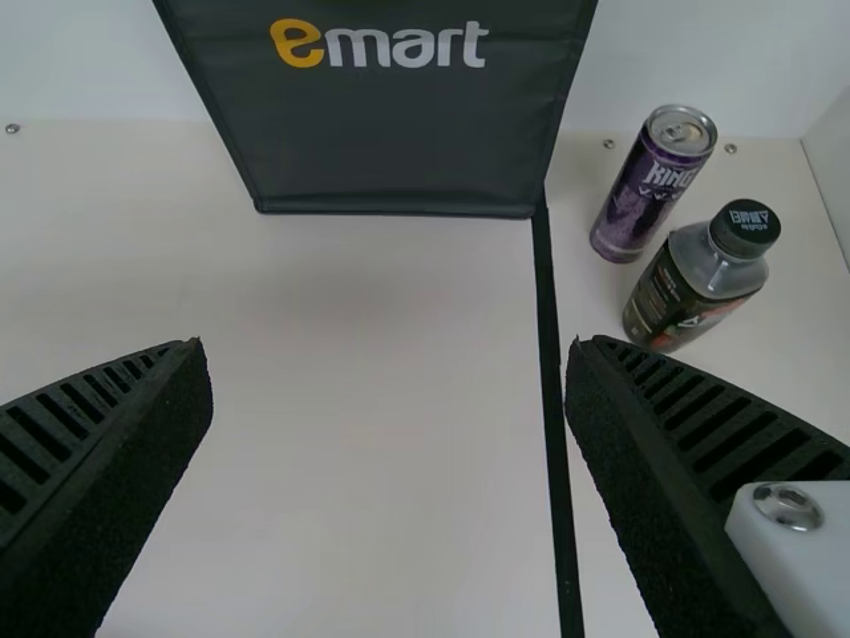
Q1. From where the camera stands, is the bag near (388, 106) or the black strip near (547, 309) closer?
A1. The bag

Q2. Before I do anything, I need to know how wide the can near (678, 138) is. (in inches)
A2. 2.1 inches

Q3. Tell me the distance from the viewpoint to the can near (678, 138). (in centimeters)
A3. 39.7 centimeters

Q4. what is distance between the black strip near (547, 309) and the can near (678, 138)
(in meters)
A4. 0.183 meters

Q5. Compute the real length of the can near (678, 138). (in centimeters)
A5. 15.4 centimeters

